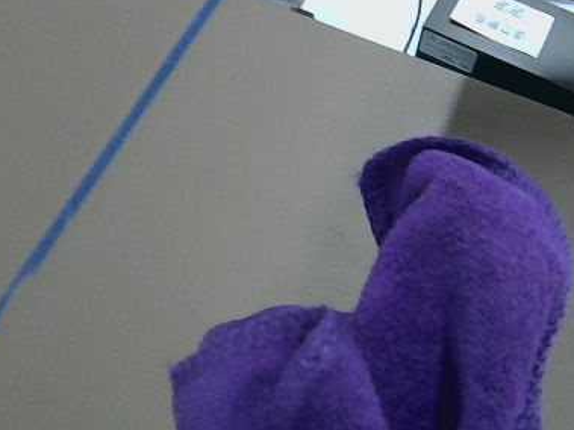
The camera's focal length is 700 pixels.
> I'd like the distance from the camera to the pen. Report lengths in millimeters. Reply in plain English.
I can't spot any pen.
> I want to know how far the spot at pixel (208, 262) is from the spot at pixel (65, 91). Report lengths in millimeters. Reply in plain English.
The distance separating the spot at pixel (208, 262) and the spot at pixel (65, 91) is roughly 174 millimetres.
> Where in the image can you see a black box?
(565, 53)
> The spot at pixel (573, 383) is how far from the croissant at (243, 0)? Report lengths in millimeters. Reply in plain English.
I can't find the croissant in this picture.
